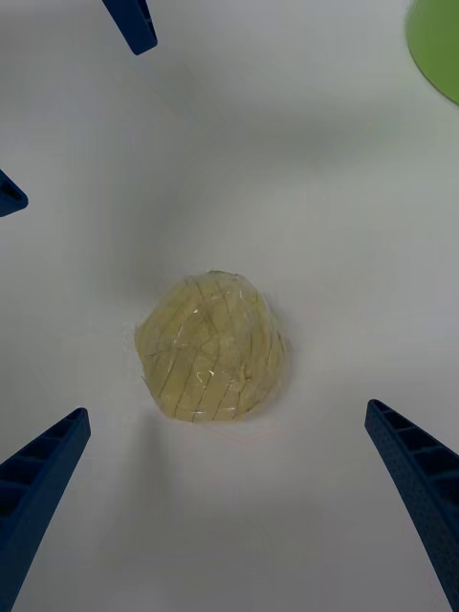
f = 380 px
Relative to the camera, the point at 332,120 sits at a depth of 25.0 cm.
From the camera's viewpoint, the farther of the point at 115,49 and the point at 343,344 is the point at 115,49.
Seen from the camera, the point at 343,517 lies at a depth of 18.1 cm.
As far as I can tell, the point at 14,360 is 20.1 cm from the camera.
